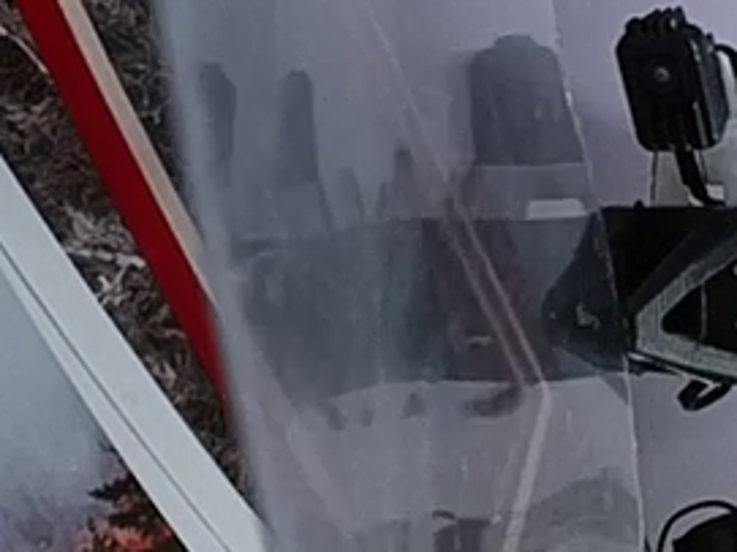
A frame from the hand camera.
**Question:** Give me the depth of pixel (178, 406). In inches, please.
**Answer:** 15 inches

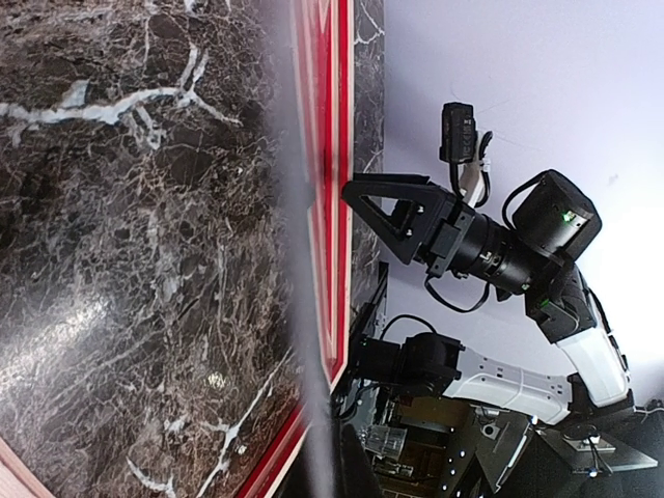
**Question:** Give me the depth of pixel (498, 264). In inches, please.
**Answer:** 12 inches

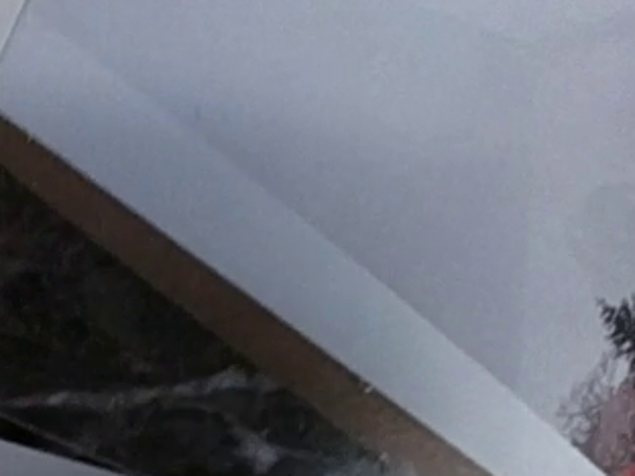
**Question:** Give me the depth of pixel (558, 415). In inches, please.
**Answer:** 6 inches

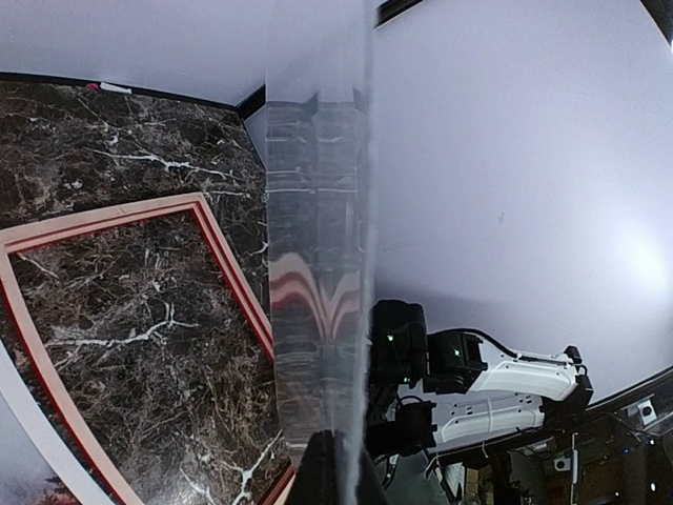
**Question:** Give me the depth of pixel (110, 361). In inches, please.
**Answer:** 13 inches

